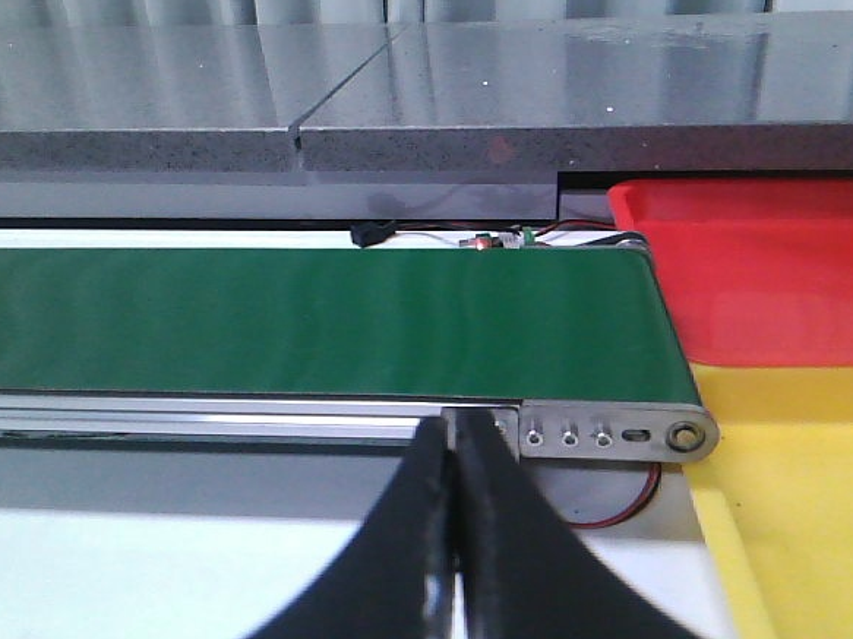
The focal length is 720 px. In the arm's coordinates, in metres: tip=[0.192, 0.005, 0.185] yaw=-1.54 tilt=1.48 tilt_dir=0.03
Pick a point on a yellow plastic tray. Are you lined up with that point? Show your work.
Yellow plastic tray: pixel (808, 487)
Spot straight below the gripper: below the image
Gap right in the image ~ 0.159 m
Gap up in the image ~ 0.178 m
Image right, in the arm's axes = (cos(yaw), sin(yaw)) = (cos(-1.54), sin(-1.54)) = (0.031, -1.000)
Image up, in the arm's axes = (-sin(yaw), cos(yaw)) = (1.000, 0.031)
Move = gap right * image right + gap up * image up = 0.159 * (0.031, -1.000) + 0.178 * (1.000, 0.031) = (0.183, -0.153) m
Target = tip + move = (0.192, 0.005) + (0.183, -0.153) = (0.375, -0.148) m
Distance to move = sqrt(0.183**2 + (-0.153)**2) = 0.239 m
Lined up (within 0.02 m)? 0.239 >= 0.02, so no
